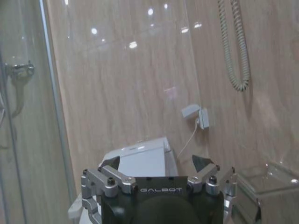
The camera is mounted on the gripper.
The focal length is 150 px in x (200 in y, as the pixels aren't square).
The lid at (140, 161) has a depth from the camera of 76.6 centimeters.
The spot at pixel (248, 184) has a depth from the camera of 32.9 centimeters.
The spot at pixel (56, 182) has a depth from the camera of 113.1 centimeters.
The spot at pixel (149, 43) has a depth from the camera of 114.9 centimeters.
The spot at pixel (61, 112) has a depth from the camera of 120.5 centimeters.
